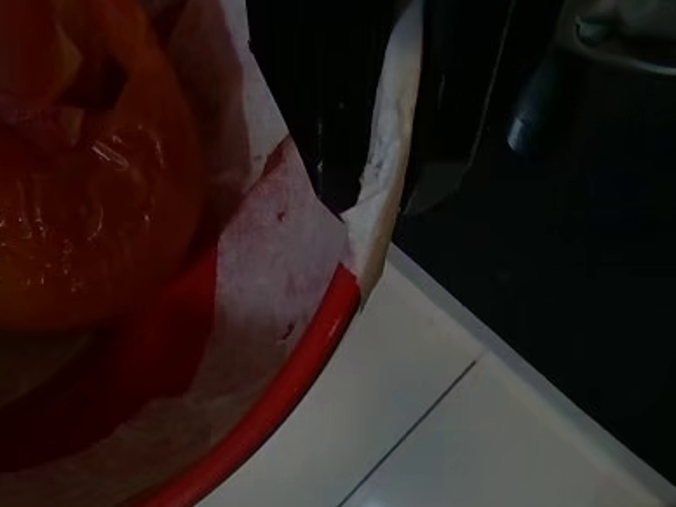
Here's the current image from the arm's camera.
<question>Is the spot at x=382, y=474 located more distant from the camera compared to the red bowl @ x=185, y=486? Yes or no?</question>
<answer>yes</answer>
<question>Can you estimate how far the red bowl @ x=185, y=486 is from the orange @ x=11, y=201 in inches? Answer in a sentence.</question>
<answer>The real-world distance between the orange @ x=11, y=201 and the red bowl @ x=185, y=486 is approximately 3.4 in.</answer>
<question>How much is the distance from the spot at x=215, y=124 to the spot at x=568, y=148 in inches? Answer in a sentence.</question>
<answer>Measured point to point, the spot at x=215, y=124 and the spot at x=568, y=148 are 20.4 in apart.</answer>
<question>Estimate, in the real 3D scene, the distance from the spot at x=382, y=474 to the spot at x=413, y=182. Report lengths in inches. Answer in a sentence.</question>
<answer>The spot at x=382, y=474 and the spot at x=413, y=182 are 26.1 in apart.</answer>
<question>Which sits further from the lens, the orange @ x=11, y=201 or the spot at x=215, y=124? Answer in a sentence.</question>
<answer>Checking the spot at x=215, y=124 against the orange @ x=11, y=201, the farther from the camera turns out to be the spot at x=215, y=124.</answer>
<question>Judge whether the spot at x=171, y=262 lies more than 10 in away from the camera. Yes or no?</question>
<answer>no</answer>
<question>farther from camera: the spot at x=58, y=293 than the spot at x=413, y=182? Yes or no?</question>
<answer>yes</answer>
<question>Not the pixel distance, the real one: how far is the spot at x=23, y=202 from the spot at x=171, y=262 in inches? Answer in a sentence.</question>
<answer>The real-world distance between the spot at x=23, y=202 and the spot at x=171, y=262 is approximately 1.6 in.</answer>
